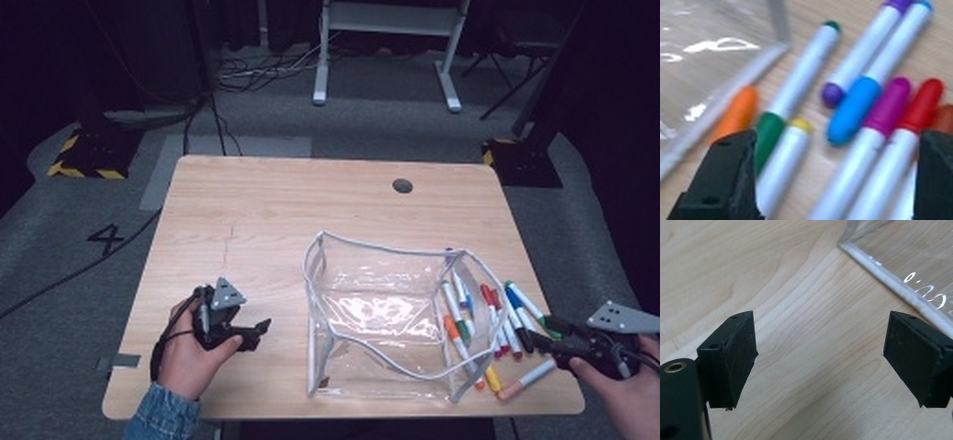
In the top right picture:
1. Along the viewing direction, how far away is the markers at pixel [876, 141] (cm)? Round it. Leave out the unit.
24
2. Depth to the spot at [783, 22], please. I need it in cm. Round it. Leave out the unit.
28
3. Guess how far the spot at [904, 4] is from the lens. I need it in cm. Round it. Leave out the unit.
31
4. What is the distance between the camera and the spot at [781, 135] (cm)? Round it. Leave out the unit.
24
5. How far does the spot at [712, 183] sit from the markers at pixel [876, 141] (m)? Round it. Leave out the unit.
0.17
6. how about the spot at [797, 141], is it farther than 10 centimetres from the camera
yes
